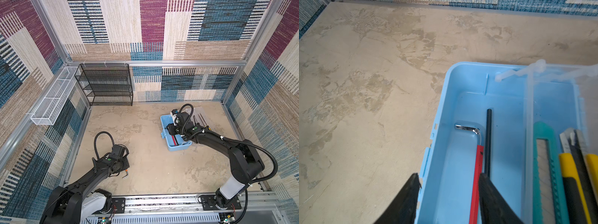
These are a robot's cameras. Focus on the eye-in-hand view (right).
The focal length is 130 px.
* **the red-sleeved L-shaped hex key at <478, 165> lateral position vs fingertips:** right by 46 mm
* **fingertip-to-black hex key at <488, 139> distance:** 126 mm
* **the teal utility knife at <545, 165> lateral displacement from the gripper axis:** right by 89 mm
* **jaw tips to the red-sleeved L-shaped hex key at <478, 165> forward along the gripper's pointing direction:** 75 mm
* **the teal utility knife at <545, 165> depth from viewpoint:** 114 mm
